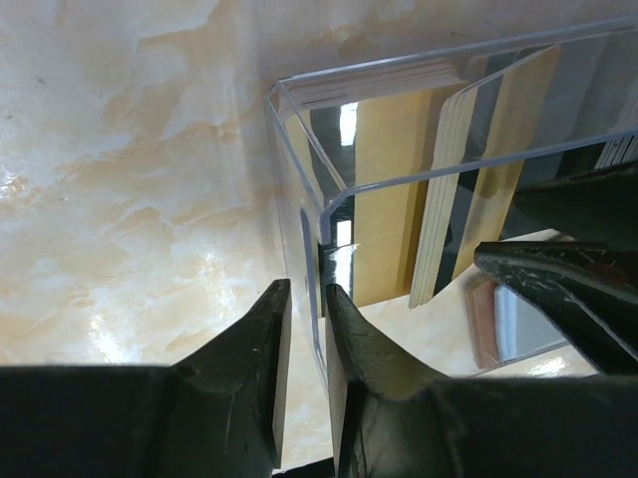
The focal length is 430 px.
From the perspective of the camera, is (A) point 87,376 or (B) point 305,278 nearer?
(A) point 87,376

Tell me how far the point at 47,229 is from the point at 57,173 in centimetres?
2.2

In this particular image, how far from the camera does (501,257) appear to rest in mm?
147

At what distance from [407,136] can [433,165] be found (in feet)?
0.038

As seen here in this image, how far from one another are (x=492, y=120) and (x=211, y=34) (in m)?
0.090

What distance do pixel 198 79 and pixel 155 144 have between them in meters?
0.024

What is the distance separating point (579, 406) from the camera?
0.032 metres

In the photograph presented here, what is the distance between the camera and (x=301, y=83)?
0.127m

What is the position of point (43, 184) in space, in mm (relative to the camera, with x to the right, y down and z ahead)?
(-83, -16, 127)

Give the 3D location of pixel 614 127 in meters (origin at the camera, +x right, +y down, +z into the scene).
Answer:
(0.101, -0.038, 0.149)

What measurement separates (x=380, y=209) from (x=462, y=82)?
0.047 metres

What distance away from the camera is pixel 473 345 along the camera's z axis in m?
0.274

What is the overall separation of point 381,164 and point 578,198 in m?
0.073

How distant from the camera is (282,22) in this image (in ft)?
0.389

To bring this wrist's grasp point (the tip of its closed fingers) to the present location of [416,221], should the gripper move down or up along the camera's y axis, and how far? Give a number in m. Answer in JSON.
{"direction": "up", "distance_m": 0.025}

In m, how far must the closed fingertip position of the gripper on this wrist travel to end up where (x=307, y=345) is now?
0.081

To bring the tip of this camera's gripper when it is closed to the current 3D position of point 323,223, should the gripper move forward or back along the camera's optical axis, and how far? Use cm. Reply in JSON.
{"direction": "back", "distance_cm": 2.8}

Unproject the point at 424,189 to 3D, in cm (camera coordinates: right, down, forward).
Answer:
(3.3, -1.5, 13.6)

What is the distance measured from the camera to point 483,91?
0.457 ft

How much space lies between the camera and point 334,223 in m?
0.133

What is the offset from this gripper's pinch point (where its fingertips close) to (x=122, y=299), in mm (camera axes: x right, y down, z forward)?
(-72, 4, 15)

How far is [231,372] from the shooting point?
0.073 meters

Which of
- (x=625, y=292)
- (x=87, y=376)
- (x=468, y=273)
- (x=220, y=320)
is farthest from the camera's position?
(x=468, y=273)

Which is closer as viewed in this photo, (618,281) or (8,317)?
(618,281)

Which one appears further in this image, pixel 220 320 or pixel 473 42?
pixel 220 320

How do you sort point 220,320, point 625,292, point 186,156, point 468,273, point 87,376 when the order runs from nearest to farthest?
point 87,376 → point 625,292 → point 186,156 → point 220,320 → point 468,273

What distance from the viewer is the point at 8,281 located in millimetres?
144
